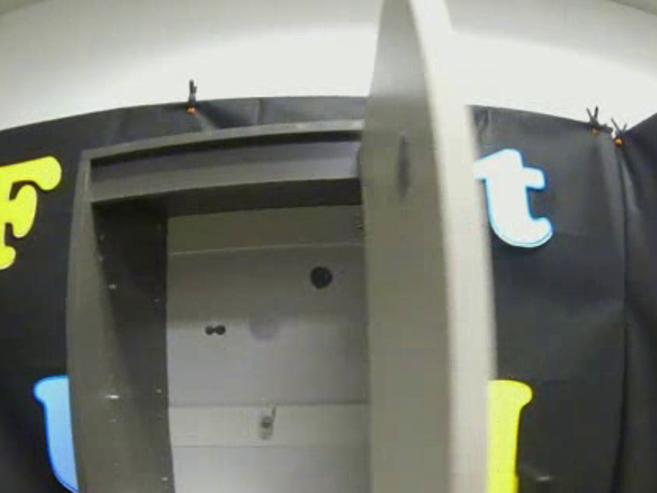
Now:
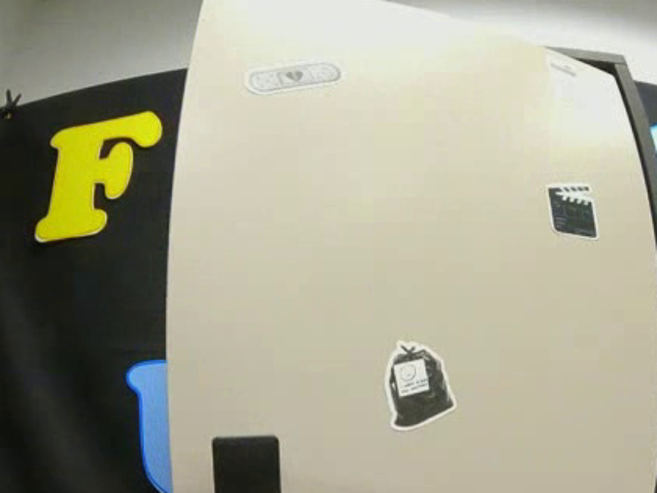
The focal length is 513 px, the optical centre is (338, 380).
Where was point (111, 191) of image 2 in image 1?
[18, 230]
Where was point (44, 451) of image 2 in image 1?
out of view
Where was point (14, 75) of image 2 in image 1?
out of view
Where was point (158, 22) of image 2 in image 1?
[68, 62]
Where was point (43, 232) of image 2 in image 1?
out of view
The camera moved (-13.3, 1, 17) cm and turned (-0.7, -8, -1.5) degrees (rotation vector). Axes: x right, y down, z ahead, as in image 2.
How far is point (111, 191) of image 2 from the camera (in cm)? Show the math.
Same point in image 1: (18, 230)
Lens distortion: too large to triangulate
Estimated depth ≈ 94.7 cm
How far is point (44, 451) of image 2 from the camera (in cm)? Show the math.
Same point in image 1: out of view, so can't triangulate
Estimated depth ≈ 92.2 cm
